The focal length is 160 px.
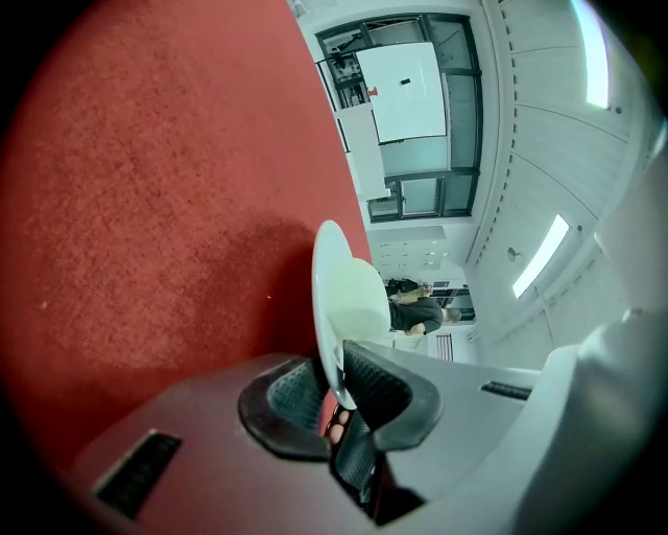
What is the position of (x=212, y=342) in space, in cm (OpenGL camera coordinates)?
(-5.7, -3.6, -6.2)

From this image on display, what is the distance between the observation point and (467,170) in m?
2.013

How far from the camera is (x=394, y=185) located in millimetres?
2622

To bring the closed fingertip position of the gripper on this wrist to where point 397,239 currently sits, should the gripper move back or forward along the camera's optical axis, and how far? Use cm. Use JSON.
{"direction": "forward", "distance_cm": 266.2}

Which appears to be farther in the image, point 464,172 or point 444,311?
point 464,172

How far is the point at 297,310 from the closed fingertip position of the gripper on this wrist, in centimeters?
4.2

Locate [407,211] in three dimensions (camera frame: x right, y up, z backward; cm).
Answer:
(156.6, 115.4, -300.0)

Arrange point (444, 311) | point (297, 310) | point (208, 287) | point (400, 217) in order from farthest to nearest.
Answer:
point (400, 217) > point (444, 311) > point (297, 310) > point (208, 287)

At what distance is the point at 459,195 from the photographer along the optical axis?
2.457m

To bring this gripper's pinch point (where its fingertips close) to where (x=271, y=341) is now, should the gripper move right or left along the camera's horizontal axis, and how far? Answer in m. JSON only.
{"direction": "left", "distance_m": 0.046}

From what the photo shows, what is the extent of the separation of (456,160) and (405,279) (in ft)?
9.383

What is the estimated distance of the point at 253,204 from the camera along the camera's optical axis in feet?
0.280

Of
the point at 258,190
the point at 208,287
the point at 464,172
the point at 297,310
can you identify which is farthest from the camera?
the point at 464,172

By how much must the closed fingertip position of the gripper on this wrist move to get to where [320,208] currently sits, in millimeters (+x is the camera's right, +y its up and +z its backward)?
(-20, 117, -54)

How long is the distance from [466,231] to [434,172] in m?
1.357

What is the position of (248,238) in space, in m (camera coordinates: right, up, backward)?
(-0.047, 0.016, -0.084)

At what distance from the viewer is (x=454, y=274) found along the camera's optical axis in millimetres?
3583

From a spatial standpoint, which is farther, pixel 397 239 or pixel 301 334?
pixel 397 239

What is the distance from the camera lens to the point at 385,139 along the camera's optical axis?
1.601m

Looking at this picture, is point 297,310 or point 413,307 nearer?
point 297,310

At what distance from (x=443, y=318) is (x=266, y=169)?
6.436 ft

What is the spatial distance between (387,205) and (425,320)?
240.6 cm

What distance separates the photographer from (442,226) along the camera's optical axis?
8.727 feet

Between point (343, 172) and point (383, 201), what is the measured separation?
3.161m

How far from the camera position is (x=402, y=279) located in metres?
3.905

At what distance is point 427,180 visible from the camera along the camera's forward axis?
94.33 inches

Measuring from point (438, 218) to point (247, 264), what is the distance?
11.875ft
